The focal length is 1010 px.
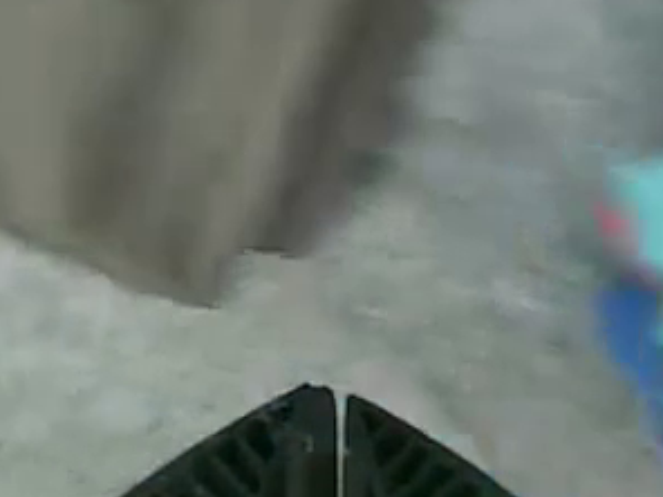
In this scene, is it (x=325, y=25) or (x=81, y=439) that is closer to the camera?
(x=325, y=25)

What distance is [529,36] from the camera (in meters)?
0.190

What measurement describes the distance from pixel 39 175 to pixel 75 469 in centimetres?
7.8

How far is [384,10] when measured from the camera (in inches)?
7.50

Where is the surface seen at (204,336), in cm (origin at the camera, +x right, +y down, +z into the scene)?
(-2.8, 2.0, 22.9)

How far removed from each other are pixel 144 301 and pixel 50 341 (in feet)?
0.083

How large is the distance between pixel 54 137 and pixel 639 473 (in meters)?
0.151

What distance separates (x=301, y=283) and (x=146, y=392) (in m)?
0.048

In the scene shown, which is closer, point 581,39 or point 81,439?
point 581,39

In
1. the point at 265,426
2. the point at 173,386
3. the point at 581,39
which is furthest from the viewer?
the point at 173,386

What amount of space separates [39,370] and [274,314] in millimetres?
58

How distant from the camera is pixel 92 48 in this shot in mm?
200

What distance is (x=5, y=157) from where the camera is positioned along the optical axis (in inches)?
8.38

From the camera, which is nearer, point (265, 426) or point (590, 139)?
point (265, 426)

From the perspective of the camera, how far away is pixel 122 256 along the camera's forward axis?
0.725 feet

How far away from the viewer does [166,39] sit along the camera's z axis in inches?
7.78

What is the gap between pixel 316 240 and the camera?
215 mm

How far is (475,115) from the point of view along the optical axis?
198mm

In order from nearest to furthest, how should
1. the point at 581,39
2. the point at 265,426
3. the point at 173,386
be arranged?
the point at 265,426 < the point at 581,39 < the point at 173,386

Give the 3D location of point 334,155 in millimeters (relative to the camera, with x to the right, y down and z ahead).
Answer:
(1, -19, 205)

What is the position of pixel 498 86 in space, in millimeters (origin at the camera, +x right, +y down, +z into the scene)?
(32, -31, 195)

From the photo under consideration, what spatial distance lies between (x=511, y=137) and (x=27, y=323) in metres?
0.115

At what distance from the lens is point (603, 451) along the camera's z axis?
0.233 metres
